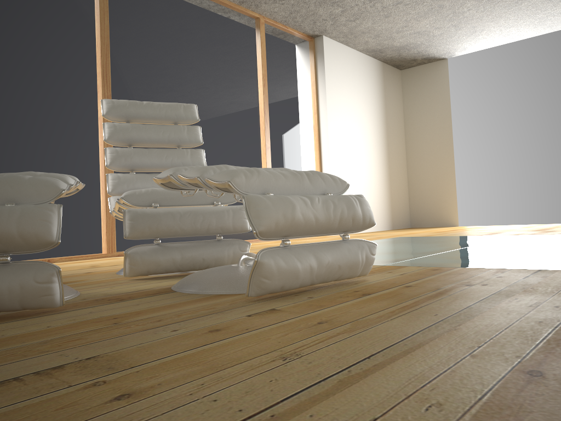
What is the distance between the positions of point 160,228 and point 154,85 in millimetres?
2442

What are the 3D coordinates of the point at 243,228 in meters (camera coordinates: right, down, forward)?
(-0.17, 0.15, 2.22)

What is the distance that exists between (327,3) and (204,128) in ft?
6.22

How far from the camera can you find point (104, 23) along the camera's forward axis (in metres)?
3.81

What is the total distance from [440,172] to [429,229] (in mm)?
1133

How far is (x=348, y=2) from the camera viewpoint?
5.06 meters

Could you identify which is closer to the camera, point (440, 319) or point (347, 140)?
point (440, 319)

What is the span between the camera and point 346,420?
1.77ft

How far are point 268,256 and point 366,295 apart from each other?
0.98 feet

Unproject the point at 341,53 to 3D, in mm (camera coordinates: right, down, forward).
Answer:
(786, -1831, 6245)

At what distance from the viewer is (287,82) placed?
18.3 ft

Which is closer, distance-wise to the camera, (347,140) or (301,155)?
(301,155)

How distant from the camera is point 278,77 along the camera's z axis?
5456 mm

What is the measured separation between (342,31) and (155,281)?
15.4ft

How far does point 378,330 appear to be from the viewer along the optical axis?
0.95 metres

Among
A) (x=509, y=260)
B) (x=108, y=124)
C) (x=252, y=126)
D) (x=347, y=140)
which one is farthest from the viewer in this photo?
(x=347, y=140)

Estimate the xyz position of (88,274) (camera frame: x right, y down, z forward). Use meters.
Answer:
(-0.94, 0.39, 2.39)

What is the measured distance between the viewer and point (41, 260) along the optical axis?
332cm

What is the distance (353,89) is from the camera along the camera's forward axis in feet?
21.0

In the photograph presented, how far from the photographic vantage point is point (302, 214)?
1.44m

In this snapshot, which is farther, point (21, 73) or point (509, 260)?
point (21, 73)

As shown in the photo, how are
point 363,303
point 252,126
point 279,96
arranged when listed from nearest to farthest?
point 363,303
point 252,126
point 279,96

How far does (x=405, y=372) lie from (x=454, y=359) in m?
0.10
